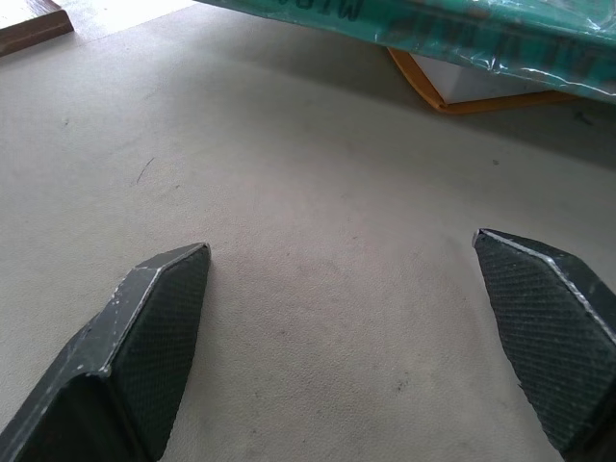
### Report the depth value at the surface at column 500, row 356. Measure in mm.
I'd say 93 mm.

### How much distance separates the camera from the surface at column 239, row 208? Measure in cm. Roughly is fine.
I'd estimate 12 cm.

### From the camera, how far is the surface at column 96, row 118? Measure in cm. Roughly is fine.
It's 14 cm away.

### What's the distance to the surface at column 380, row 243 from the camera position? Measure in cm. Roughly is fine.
That's 11 cm.

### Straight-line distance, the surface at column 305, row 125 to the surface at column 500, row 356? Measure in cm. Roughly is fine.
Roughly 10 cm.

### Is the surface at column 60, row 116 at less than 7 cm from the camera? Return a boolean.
false

